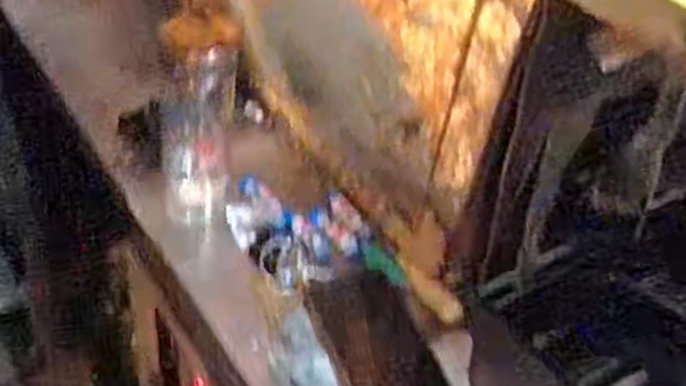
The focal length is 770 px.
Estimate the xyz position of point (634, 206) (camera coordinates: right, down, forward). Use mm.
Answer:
(251, 8, 745)

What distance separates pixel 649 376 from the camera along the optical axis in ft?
2.54

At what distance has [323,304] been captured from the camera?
67.5cm

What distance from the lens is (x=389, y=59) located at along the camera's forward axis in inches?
25.38

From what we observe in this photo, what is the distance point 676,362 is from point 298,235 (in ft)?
1.15

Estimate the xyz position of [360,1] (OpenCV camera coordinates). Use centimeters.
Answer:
(1.2, -16.2, 64.8)

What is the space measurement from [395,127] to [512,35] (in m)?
0.17

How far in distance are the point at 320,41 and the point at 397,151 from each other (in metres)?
0.13

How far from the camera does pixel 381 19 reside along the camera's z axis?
633 mm

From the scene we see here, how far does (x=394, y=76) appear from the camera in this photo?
2.127 feet

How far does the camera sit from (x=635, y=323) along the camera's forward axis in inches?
30.43

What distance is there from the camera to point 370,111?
698 millimetres

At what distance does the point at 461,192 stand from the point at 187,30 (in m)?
0.42

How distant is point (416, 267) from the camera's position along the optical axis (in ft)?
2.36

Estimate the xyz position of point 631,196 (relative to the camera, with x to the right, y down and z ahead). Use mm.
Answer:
(245, -1, 735)

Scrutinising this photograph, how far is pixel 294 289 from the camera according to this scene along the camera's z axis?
0.68 m
